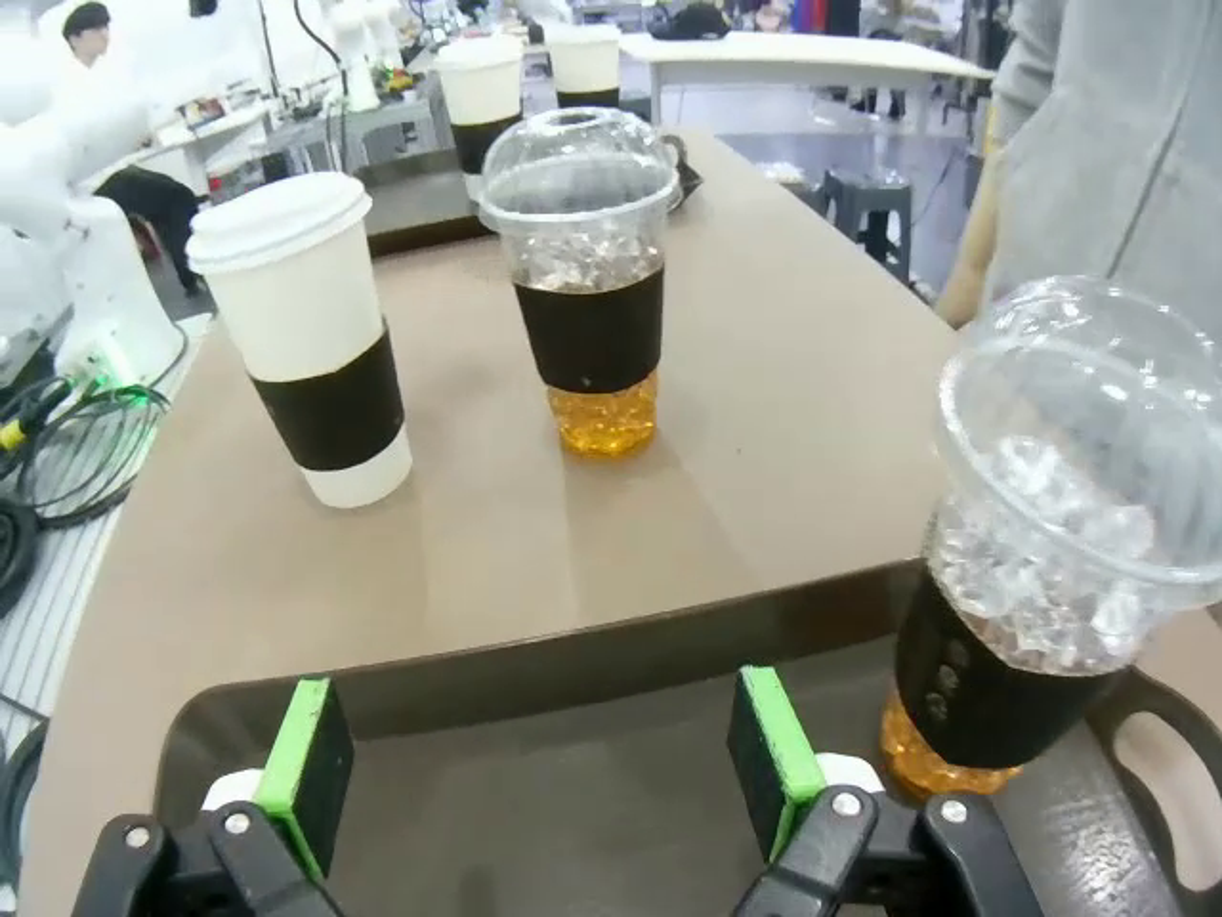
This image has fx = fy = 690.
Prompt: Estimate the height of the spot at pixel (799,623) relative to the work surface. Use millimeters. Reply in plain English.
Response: Measured up from the work surface, the spot at pixel (799,623) is at 17 millimetres.

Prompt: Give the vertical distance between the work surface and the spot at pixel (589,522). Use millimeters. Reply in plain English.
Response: Measured up from the work surface, the spot at pixel (589,522) is at 0 millimetres.

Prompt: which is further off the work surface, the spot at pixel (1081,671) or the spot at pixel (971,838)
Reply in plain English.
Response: The one that's higher is the spot at pixel (971,838).

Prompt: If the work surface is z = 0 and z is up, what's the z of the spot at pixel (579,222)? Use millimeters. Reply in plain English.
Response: Relative to the work surface, the height of the spot at pixel (579,222) is 143 millimetres.

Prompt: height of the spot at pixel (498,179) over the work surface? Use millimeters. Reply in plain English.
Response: Measured up from the work surface, the spot at pixel (498,179) is at 157 millimetres.

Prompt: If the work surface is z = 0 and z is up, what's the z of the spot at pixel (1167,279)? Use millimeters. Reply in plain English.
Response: Relative to the work surface, the height of the spot at pixel (1167,279) is 100 millimetres.

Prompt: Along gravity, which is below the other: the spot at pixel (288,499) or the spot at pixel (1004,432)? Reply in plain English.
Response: Of the spot at pixel (288,499) and the spot at pixel (1004,432), the spot at pixel (288,499) is lower.

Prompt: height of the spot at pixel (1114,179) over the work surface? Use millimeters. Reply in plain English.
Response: The spot at pixel (1114,179) is 145 millimetres above the work surface.

